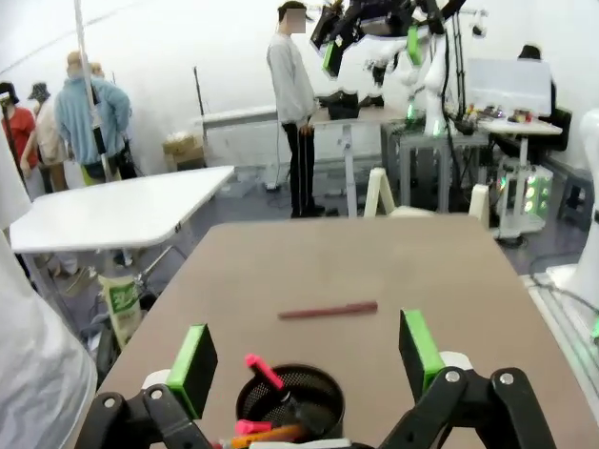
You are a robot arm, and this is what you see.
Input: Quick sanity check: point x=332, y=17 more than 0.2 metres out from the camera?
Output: Yes
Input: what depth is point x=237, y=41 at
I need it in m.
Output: 3.54
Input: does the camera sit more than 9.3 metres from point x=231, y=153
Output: No
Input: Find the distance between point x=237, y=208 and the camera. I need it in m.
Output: 3.50
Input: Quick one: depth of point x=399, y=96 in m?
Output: 3.14
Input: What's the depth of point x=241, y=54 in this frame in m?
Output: 3.60
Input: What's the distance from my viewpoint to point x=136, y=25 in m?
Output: 3.49
